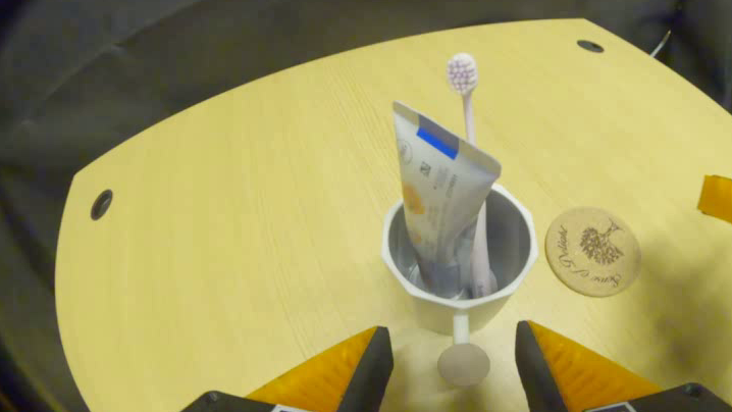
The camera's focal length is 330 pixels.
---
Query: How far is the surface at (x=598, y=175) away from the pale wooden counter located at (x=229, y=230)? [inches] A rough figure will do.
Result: roughly 16 inches
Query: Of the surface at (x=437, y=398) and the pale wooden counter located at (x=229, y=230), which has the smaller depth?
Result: That's the surface at (x=437, y=398).
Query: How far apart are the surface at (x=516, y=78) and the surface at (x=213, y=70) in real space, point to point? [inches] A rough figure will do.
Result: It's about 20 inches.
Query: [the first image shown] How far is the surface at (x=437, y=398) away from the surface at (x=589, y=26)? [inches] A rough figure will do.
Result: Approximately 32 inches.
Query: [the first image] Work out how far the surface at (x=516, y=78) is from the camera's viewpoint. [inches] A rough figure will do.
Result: I'd estimate 15 inches.
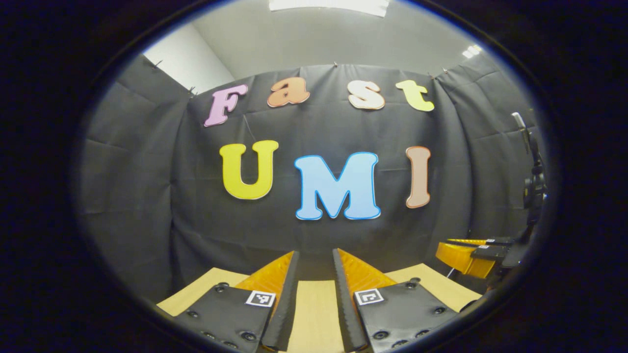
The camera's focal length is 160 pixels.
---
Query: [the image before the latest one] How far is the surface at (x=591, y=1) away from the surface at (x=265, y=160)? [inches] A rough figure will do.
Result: I'd say 28 inches.
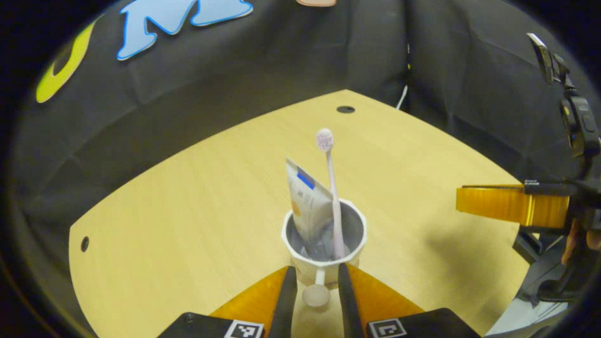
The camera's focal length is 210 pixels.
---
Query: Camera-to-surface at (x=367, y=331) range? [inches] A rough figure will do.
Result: The camera is 2 inches from the surface at (x=367, y=331).
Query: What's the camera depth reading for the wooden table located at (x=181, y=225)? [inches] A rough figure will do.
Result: 10 inches, roughly.
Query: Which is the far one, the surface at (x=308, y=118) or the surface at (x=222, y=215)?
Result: It would be the surface at (x=308, y=118).
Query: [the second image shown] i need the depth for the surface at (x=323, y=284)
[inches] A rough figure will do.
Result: Looks like 25 inches.
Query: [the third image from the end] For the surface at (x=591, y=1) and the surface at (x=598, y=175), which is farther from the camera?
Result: The surface at (x=591, y=1), I'd say.
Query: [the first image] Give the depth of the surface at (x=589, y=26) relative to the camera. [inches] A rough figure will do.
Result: Its depth is about 19 inches.
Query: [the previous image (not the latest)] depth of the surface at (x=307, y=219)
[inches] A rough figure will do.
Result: 28 inches or so.
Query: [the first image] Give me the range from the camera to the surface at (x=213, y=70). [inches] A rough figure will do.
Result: The surface at (x=213, y=70) sits about 19 inches away.
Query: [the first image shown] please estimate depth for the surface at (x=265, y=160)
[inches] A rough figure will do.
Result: Estimated at 15 inches.
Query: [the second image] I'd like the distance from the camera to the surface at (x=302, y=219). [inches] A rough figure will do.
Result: Depth: 29 inches.
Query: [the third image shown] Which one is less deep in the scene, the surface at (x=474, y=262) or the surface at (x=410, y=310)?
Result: The surface at (x=410, y=310), I think.
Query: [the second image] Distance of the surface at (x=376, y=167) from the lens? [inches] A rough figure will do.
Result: About 29 inches.
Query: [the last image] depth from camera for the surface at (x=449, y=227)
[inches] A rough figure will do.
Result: Maybe 8 inches.
